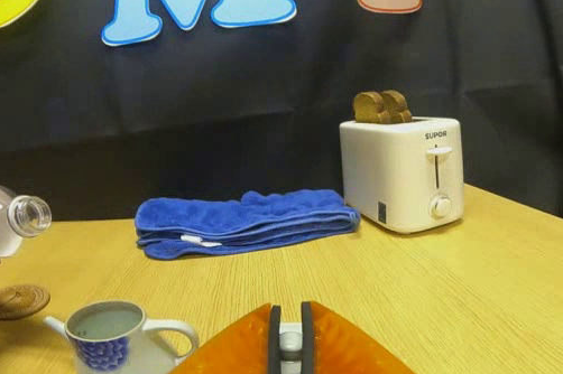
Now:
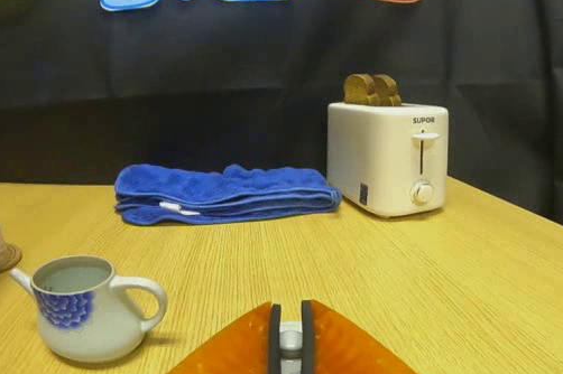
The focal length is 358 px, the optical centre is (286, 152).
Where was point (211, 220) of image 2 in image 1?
[233, 249]
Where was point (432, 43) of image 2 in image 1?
[437, 51]
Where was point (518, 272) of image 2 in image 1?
[540, 282]
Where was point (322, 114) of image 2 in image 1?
[334, 135]
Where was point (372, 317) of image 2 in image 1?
[400, 340]
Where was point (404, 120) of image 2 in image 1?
[416, 136]
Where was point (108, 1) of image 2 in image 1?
[109, 36]
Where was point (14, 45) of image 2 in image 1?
[19, 83]
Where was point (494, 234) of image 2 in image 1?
[514, 244]
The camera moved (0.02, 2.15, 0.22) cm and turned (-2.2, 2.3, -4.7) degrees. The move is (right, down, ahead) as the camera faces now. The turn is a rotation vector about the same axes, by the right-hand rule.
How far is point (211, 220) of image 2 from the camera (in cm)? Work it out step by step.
In image 1: (233, 249)
Lens distortion: too large to triangulate
Depth ≈ 48.0 cm
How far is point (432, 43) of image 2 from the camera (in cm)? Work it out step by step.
In image 1: (437, 51)
Lens distortion: too large to triangulate
Depth ≈ 70.1 cm
